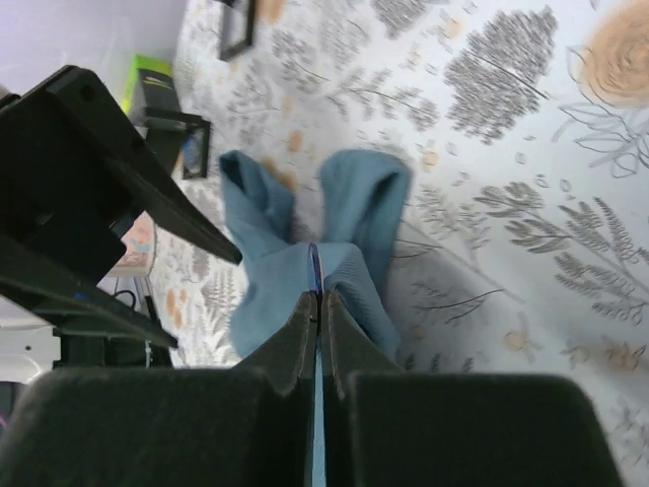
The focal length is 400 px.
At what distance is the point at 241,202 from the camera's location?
340mm

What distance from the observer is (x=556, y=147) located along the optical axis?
0.17m

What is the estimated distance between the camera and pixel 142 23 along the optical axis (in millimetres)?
601

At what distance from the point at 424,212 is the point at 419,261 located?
28 mm

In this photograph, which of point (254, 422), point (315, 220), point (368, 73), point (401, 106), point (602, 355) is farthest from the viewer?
point (315, 220)

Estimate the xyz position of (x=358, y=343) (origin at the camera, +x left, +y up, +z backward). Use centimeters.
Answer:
(-0.8, -2.2, -9.3)

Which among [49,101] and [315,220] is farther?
[315,220]

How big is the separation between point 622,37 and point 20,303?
0.30 meters

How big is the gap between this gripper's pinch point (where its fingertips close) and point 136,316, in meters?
0.10

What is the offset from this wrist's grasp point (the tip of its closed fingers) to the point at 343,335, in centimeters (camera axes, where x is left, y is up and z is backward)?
(-0.6, -0.2, 5.1)

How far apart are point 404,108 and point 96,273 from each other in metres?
0.21

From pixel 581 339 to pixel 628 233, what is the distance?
4.6 cm

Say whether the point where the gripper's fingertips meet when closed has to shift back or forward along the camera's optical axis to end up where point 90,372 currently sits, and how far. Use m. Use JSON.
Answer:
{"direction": "back", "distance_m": 0.115}

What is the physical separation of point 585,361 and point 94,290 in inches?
8.63

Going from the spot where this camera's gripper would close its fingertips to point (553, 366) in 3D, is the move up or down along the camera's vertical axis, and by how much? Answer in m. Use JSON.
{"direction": "down", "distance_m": 0.033}

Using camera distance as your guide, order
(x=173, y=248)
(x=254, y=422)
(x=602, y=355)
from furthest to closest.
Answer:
(x=173, y=248) → (x=602, y=355) → (x=254, y=422)

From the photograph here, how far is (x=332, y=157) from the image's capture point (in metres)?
0.28

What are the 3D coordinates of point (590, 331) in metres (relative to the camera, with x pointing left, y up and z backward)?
(-0.109, -0.034, -0.161)

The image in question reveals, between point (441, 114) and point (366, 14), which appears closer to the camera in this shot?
point (441, 114)

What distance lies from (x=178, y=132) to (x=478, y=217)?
18.22 inches

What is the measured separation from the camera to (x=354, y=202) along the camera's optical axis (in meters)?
0.25

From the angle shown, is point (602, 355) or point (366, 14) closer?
point (602, 355)

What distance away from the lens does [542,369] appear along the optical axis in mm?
176

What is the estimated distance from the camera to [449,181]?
0.22m

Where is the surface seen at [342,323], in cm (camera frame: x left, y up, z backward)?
(-0.5, -2.0, -10.8)

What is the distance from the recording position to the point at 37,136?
191mm

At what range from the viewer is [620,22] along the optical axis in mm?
157
